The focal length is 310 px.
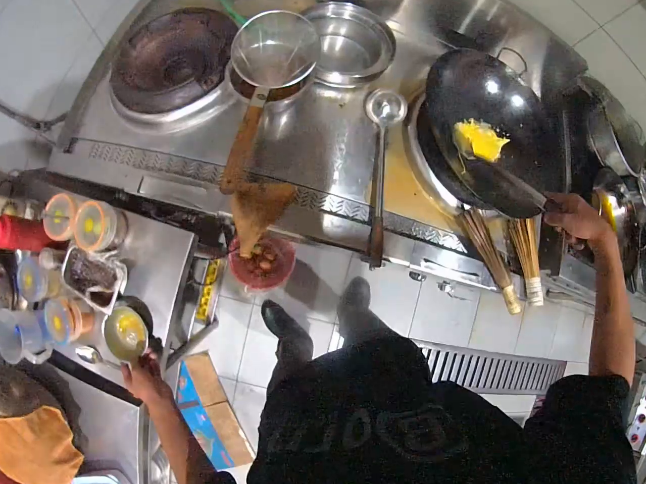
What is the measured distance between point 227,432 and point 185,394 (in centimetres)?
27.3

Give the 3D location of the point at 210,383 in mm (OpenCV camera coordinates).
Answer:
(-535, 657, 1284)

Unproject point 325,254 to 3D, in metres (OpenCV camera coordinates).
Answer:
(0.013, 0.058, 1.498)

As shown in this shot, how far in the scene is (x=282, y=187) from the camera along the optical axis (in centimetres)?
68.5

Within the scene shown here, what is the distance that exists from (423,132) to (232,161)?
0.495 meters

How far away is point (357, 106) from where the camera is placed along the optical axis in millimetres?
771

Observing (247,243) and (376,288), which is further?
(376,288)

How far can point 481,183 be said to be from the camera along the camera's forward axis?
0.679m

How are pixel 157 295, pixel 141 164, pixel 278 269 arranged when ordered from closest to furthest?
pixel 157 295, pixel 141 164, pixel 278 269

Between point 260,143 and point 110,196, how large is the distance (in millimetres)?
449

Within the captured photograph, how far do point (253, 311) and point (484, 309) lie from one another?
3.974ft

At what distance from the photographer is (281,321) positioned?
4.372ft

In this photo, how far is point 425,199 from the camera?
2.575 feet

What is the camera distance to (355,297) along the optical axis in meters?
1.318

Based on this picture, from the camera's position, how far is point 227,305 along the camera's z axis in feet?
4.449

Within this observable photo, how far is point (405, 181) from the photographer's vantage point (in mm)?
785

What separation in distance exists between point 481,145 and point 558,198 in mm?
377

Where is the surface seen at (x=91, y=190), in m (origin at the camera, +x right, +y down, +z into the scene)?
(-0.664, -0.159, 0.701)

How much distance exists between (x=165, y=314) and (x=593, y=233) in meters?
0.807

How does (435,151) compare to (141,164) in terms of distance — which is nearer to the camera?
(141,164)

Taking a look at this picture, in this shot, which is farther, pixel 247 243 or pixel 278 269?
pixel 278 269

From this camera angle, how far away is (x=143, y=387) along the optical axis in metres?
0.462

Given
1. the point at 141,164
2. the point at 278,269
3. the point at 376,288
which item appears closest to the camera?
the point at 141,164
